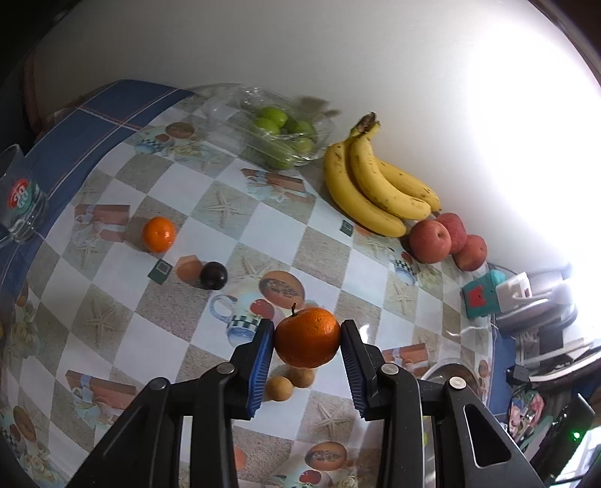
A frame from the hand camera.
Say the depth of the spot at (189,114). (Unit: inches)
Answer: The spot at (189,114) appears at a camera distance of 11.7 inches.
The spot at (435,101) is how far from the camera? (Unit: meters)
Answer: In this image, the depth of the spot at (435,101) is roughly 0.259 meters.
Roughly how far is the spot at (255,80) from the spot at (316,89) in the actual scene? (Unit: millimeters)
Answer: The segment joining the spot at (255,80) and the spot at (316,89) has a length of 110 millimeters.
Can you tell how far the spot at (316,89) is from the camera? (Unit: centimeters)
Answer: The distance from the camera to the spot at (316,89) is 30.3 centimeters.
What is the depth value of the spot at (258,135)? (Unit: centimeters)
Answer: Measured from the camera, the spot at (258,135) is 25.4 centimeters away.
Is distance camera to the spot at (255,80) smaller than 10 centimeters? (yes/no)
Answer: no
